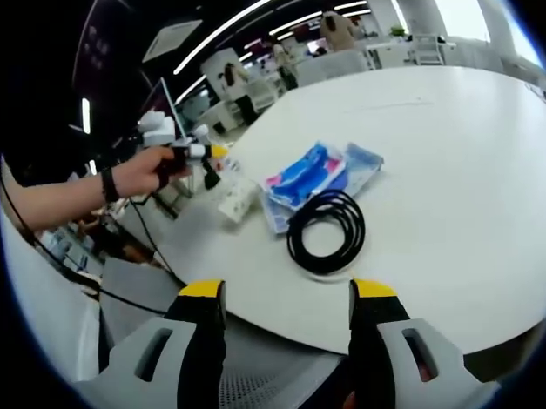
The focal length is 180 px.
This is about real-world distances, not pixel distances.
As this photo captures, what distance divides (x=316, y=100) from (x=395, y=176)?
0.577 meters

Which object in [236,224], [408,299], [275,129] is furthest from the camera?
[275,129]

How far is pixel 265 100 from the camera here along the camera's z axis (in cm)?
272.8

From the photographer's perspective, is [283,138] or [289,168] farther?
[283,138]

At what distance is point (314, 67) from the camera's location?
0.928 metres

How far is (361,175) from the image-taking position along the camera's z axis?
0.264 meters

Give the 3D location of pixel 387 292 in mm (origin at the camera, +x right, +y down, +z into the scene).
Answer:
(55, 44, 70)

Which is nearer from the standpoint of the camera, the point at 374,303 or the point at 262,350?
the point at 374,303

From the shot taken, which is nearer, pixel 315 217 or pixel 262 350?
pixel 262 350

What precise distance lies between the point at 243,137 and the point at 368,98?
0.522m

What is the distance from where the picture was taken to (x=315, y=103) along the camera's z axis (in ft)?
2.103

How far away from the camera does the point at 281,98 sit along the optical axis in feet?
3.233

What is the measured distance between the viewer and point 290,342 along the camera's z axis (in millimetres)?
167

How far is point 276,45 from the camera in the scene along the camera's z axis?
8.214 feet

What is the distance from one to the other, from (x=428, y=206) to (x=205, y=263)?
382 mm

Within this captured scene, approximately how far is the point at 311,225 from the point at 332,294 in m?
0.109

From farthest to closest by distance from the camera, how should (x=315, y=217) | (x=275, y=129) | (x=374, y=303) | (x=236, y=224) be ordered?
(x=275, y=129) > (x=236, y=224) > (x=315, y=217) > (x=374, y=303)

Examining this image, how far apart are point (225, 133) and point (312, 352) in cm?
459.1

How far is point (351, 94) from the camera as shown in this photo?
1.837 ft

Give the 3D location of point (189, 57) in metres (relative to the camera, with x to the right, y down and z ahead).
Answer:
(-2.208, -3.742, 3.260)

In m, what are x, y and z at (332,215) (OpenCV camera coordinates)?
(0.083, 0.016, 0.251)

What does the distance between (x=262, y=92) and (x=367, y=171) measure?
3014 mm

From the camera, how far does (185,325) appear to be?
5.9 centimetres
